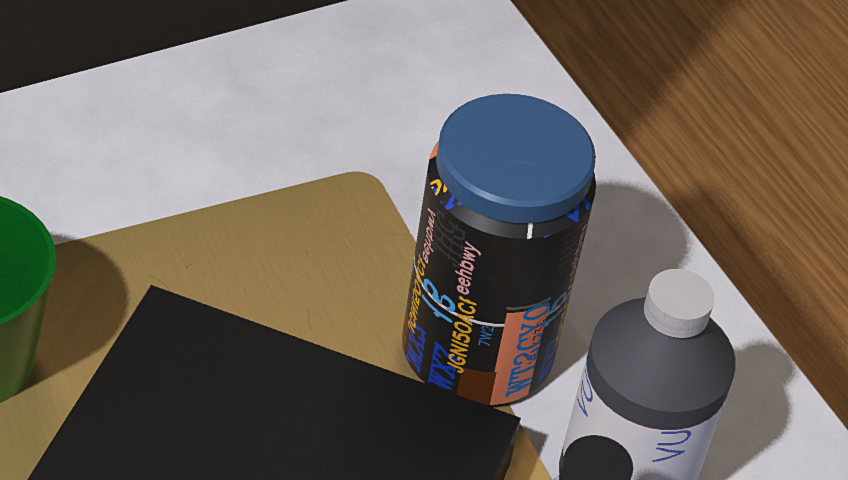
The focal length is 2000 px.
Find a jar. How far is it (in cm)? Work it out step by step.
Position in the image: (498, 246)
Edges: (418, 229), (576, 266)
Size in the image = √((576 - 418)² + (266 - 229)²) = 162 px
Actual size ≈ 7.8 cm
Distance = focal length × actual size / size in the image = 2000 × 7.8 / 162 = 96.3 cm
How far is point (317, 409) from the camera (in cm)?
96.0
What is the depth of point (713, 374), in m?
0.914
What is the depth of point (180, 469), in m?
0.928
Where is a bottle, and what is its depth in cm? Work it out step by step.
Position in the image: (657, 378)
Edges: (585, 361), (726, 398)
Size in the image = √((726 - 585)² + (398 - 361)²) = 146 px
Actual size ≈ 6.7 cm
Distance = focal length × actual size / size in the image = 2000 × 6.7 / 146 = 91.8 cm
